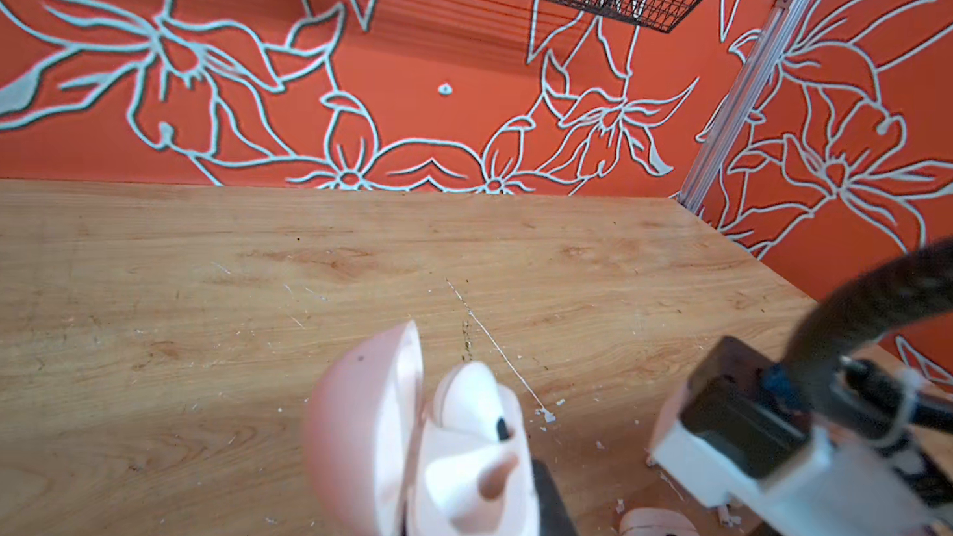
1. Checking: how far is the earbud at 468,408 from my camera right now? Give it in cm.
8.1 centimetres from the camera.
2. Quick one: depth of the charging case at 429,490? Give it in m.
It's 0.070 metres away.
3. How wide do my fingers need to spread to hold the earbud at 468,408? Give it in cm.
roughly 1.3 centimetres
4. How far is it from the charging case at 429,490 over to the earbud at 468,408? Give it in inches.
Looks like 0.6 inches.
